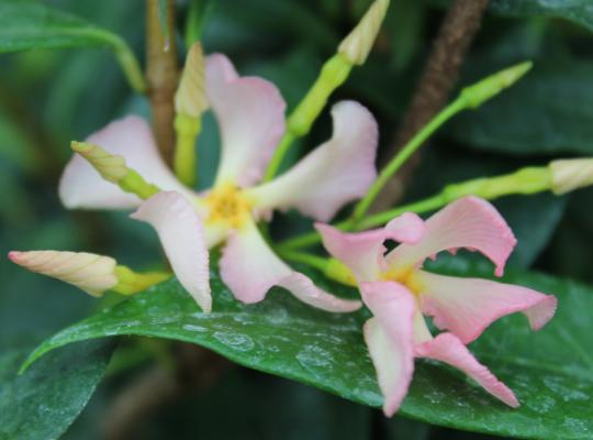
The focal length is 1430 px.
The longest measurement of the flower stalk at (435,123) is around 1.9 centimeters.
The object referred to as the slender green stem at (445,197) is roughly 2.2 centimeters long.
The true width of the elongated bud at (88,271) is 0.3 centimeters.
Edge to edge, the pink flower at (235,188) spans 2.5 centimeters.
